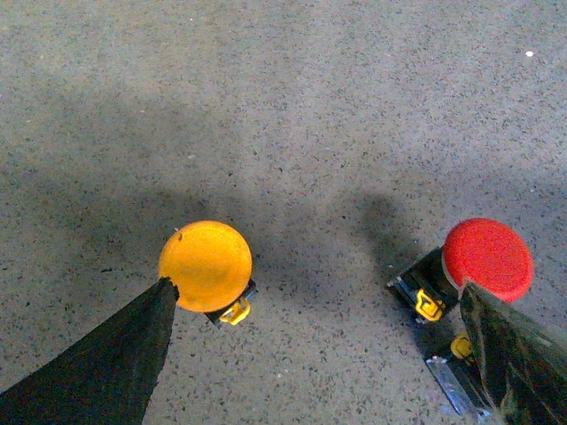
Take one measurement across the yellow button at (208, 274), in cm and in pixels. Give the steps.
Actual size ≈ 3.6 cm
Edge pixels: (191, 311), (231, 227)
Apparent size = sqrt((231 - 191)^2 + (311 - 227)^2) = 93 px
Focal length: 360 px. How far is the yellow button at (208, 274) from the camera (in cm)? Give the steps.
Distance = focal length * actual size / apparent size = 360 * 3.6 / 93 = 13.9 cm
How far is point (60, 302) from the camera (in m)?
0.201
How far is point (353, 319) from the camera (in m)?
0.204
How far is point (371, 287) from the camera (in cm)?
21.2
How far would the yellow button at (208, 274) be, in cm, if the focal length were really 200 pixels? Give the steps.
Distance = focal length * actual size / apparent size = 200 * 3.6 / 93 = 7.7 cm
